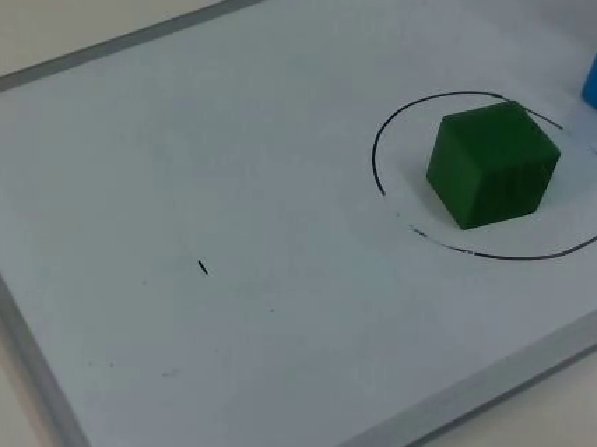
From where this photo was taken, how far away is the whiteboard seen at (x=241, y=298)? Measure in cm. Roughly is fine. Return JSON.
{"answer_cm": 49}
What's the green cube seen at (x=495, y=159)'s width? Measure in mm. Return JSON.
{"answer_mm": 74}
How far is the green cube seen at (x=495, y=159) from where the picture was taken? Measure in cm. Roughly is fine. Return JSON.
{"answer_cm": 48}
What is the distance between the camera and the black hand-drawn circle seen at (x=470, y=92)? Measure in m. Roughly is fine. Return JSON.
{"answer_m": 0.60}
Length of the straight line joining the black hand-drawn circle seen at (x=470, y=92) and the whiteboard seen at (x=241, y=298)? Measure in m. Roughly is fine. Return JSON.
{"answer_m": 0.25}
